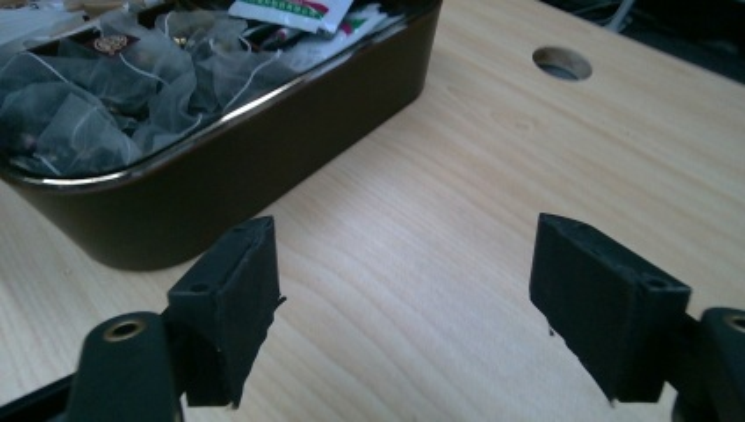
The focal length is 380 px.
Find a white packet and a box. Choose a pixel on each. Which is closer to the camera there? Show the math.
White packet: at (313, 48), depth ≈ 22.8 cm
Box: at (143, 215), depth ≈ 15.4 cm
Comparison: 15.4 < 22.8
Closer: box
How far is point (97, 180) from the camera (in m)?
0.136
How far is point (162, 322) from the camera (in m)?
0.063
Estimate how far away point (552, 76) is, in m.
0.305
